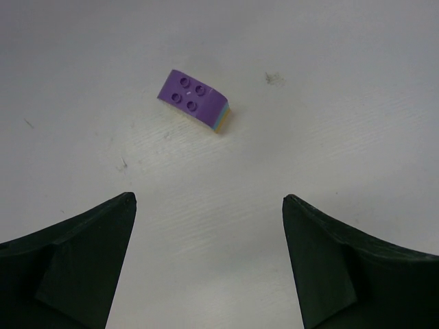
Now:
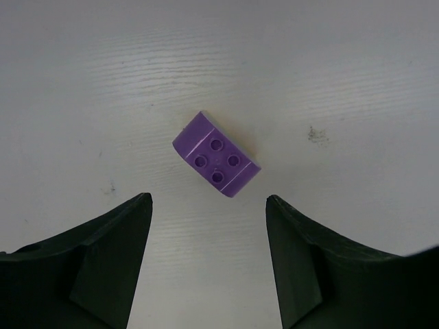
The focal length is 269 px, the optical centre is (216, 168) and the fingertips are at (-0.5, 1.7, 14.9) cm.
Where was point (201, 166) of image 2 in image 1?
[177, 101]
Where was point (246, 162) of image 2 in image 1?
[209, 89]
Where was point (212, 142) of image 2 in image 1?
[181, 81]
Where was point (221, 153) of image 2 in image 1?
[189, 87]
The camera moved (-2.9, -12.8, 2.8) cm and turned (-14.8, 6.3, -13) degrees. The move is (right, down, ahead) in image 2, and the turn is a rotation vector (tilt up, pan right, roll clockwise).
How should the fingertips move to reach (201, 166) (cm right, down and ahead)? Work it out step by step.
Match in image 1: (177, 101)
Lens distortion: small
With the camera's turn undone = (177, 101) rotated by (14.8, -6.3, 13) degrees = (167, 6)
Disparity in y = 6 - 166 = -160 px
Pixels from centre = 6 - 168 = -162 px
Depth = (focal length × move down - pixels from centre × move ahead) / disparity = (269 × (-12.8) - (-162) × 2.8) / (-160) = (-3443.2 - (-453.6)) / (-160) = -2989.6 / (-160) = 18.7 cm
Right of the camera = (x - centre x) × depth / focal length = (201 - 216) × 18.7 / 269 = -1.0 cm
Down from the camera = (y - centre y) × depth / focal length = (166 - 168) × 18.7 / 269 = -0.1 cm
From the fingertips = (right, down, depth) - fingertips = (-1.0, -0.1, 18.7) - (-0.5, 1.7, 14.9) = (-0.5, -1.8, 3.8) cm
If I closed now, would that point be between the fingertips? no
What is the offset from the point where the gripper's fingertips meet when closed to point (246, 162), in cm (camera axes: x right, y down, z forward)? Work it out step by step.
Match in image 1: (209, 89)
Lens distortion: small
With the camera's turn undone = (209, 89) rotated by (14.8, -6.3, 13) degrees = (206, 2)
Disparity in y = 2 - 162 = -160 px
Pixels from centre = 2 - 168 = -166 px
Depth = (focal length × move down - pixels from centre × move ahead) / disparity = (269 × (-12.8) - (-166) × 2.8) / (-160) = (-3443.2 - (-464.8)) / (-160) = -2978.4 / (-160) = 18.6 cm
Right of the camera = (x - centre x) × depth / focal length = (246 - 216) × 18.6 / 269 = 2.1 cm
Down from the camera = (y - centre y) × depth / focal length = (162 - 168) × 18.6 / 269 = -0.4 cm
From the fingertips = (right, down, depth) - fingertips = (2.1, -0.4, 18.6) - (-0.5, 1.7, 14.9) = (2.6, -2.1, 3.7) cm
If I closed now, would that point be between the fingertips? no
